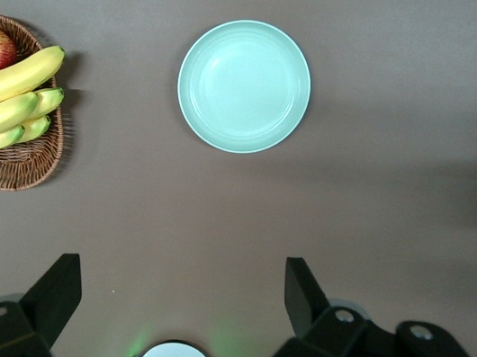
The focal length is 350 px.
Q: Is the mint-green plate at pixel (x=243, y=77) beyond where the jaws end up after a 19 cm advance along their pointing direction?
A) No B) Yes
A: B
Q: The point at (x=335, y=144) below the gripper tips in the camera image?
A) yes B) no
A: B
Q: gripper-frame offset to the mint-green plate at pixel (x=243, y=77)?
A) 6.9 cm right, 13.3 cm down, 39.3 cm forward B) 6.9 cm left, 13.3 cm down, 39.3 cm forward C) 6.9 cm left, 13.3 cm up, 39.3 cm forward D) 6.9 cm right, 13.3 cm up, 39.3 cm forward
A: D
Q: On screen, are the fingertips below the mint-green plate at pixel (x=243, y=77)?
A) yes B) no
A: A
